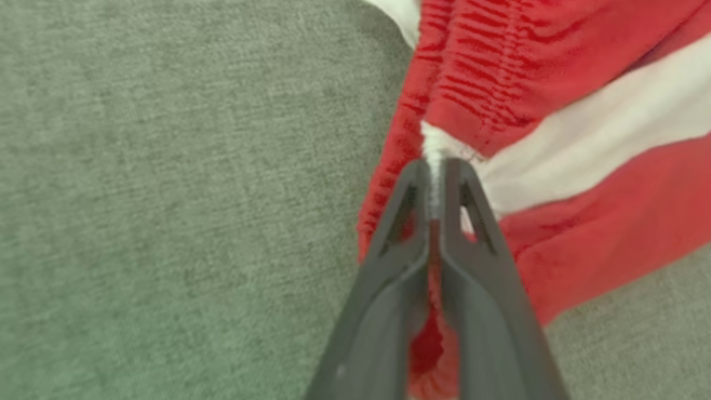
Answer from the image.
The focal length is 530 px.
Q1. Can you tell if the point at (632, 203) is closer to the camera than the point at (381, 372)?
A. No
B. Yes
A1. A

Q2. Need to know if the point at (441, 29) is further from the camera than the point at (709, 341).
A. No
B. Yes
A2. A

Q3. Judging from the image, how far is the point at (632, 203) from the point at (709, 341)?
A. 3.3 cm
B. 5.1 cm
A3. B

